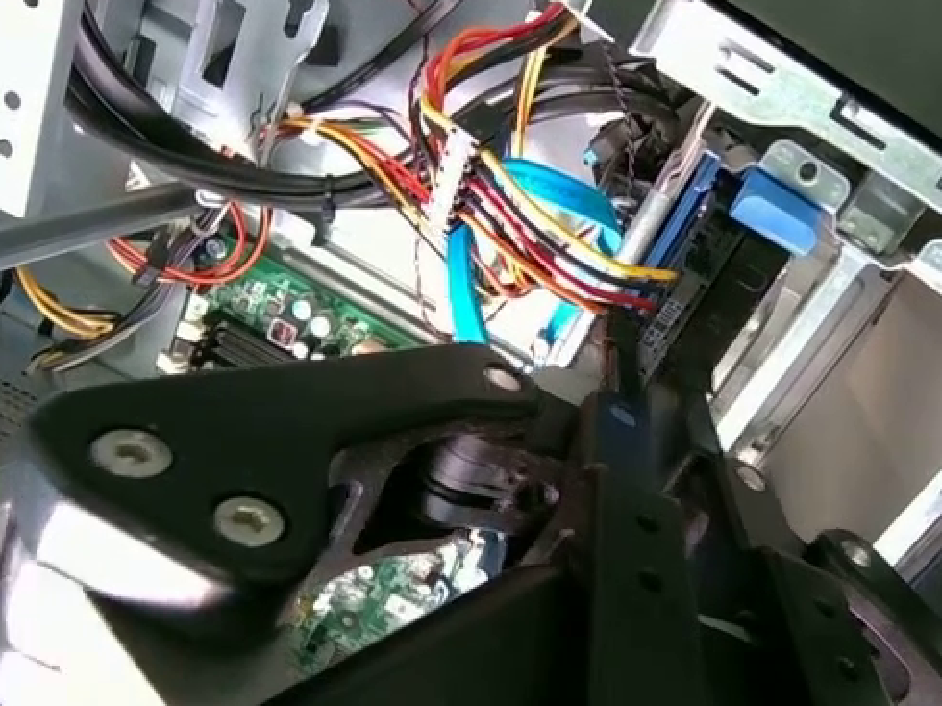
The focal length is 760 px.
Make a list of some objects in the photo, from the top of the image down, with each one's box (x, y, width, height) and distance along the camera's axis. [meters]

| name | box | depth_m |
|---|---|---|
| black cable | [67, 17, 492, 195] | 0.196 |
| black cable | [454, 62, 211, 55] | 0.222 |
| black cable | [458, 87, 221, 57] | 0.229 |
| blue plastic latch | [731, 169, 90, 87] | 0.143 |
| multicolored wire bundle | [108, 204, 165, 83] | 0.315 |
| green circuit board | [186, 258, 235, 100] | 0.323 |
| multicolored wire bundle | [13, 267, 106, 73] | 0.292 |
| green circuit board | [288, 554, 162, 123] | 0.390 |

